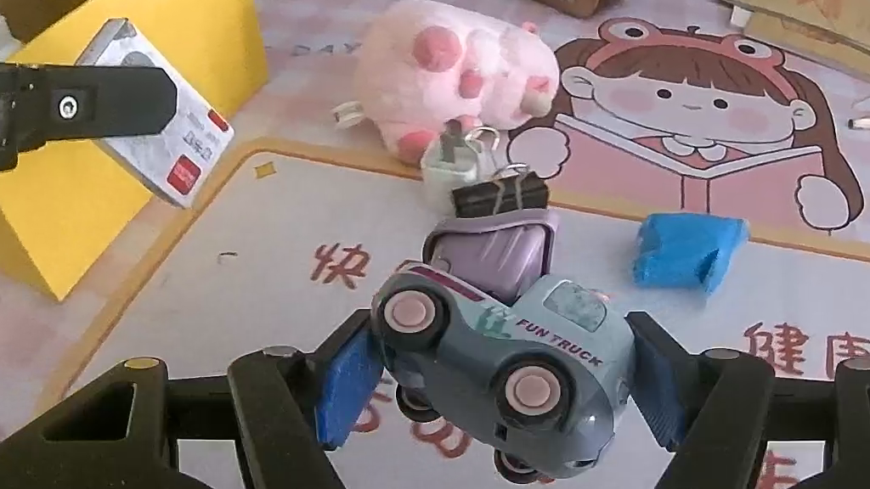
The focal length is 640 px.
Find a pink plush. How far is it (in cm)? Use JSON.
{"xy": [454, 75], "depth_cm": 30.9}
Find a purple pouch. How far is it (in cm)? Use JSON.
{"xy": [494, 246], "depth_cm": 13.4}
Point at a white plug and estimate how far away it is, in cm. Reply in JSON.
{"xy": [449, 160], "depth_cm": 29.9}
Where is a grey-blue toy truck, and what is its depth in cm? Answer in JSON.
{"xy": [512, 363], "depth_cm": 10.7}
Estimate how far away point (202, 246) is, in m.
0.294
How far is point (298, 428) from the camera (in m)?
0.072
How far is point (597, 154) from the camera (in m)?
0.349
